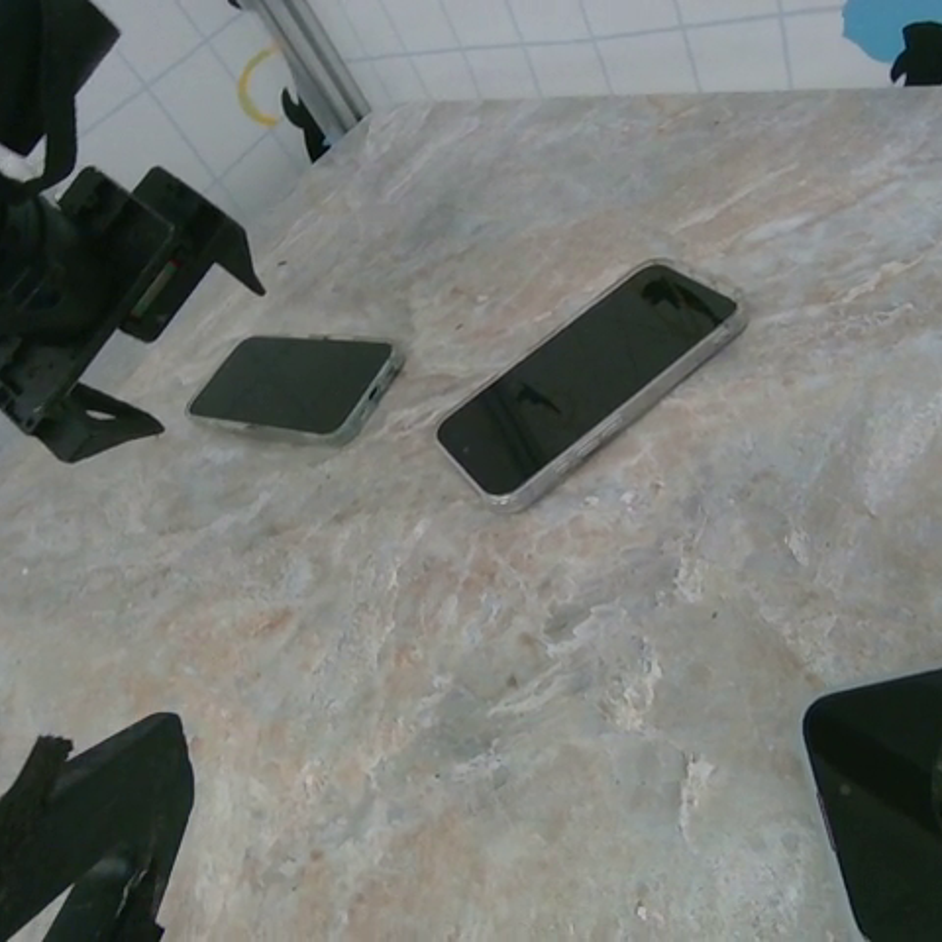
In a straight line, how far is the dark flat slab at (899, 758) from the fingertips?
Roughly 6.1 inches

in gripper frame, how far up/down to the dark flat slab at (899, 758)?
Down: 3.5 inches

